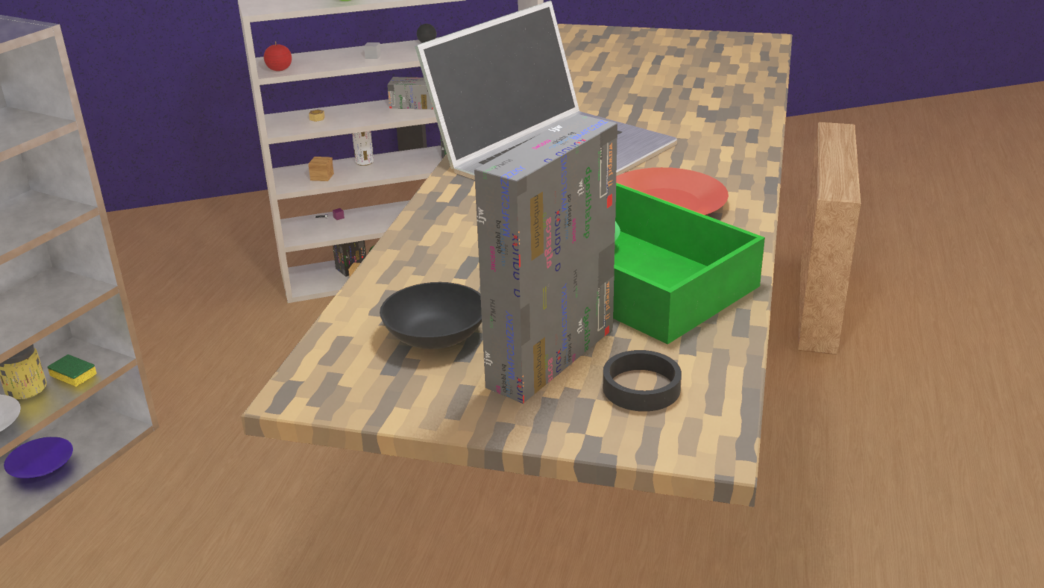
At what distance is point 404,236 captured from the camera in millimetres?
1579

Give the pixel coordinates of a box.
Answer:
[546,253]

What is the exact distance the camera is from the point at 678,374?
3.962 ft

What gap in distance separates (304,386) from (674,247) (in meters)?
0.572

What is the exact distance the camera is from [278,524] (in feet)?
7.417

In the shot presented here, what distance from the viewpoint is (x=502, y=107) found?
184.9 centimetres

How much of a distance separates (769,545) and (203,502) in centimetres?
123.5

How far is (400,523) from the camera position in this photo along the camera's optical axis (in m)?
2.256

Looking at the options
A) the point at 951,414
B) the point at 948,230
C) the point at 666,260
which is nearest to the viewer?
the point at 666,260

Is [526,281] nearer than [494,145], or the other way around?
[526,281]

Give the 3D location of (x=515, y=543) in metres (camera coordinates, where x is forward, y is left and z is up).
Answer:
(2.194, 0.013, -0.524)

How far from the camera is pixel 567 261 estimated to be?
119.4 cm

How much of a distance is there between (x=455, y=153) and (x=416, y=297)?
0.472 meters

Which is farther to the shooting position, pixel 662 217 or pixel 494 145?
pixel 494 145

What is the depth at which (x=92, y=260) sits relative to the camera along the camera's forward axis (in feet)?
7.722

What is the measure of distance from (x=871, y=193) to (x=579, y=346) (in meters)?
2.652

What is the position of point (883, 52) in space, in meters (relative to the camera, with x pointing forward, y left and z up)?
(4.273, -1.477, 0.986)

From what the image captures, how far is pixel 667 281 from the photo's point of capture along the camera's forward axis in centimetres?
143.6
